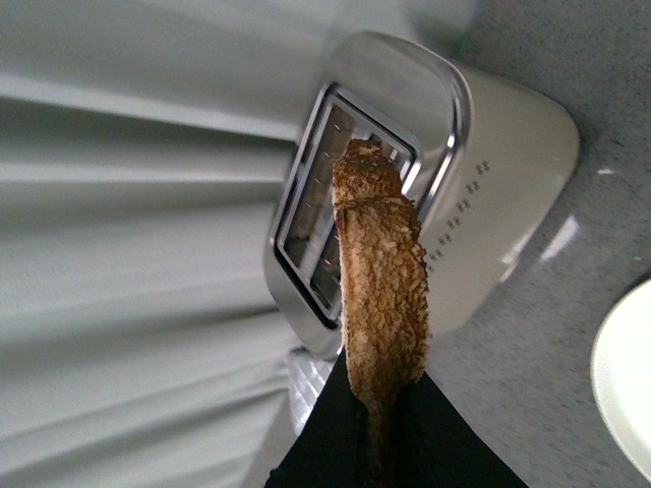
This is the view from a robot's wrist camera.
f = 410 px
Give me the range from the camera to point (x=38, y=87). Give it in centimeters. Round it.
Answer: 29
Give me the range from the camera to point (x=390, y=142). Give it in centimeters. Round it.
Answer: 26
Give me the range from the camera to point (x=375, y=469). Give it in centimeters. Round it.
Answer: 7
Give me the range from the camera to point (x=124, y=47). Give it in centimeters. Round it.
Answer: 32
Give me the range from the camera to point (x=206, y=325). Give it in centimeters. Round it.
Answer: 54
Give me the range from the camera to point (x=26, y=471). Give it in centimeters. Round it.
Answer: 49
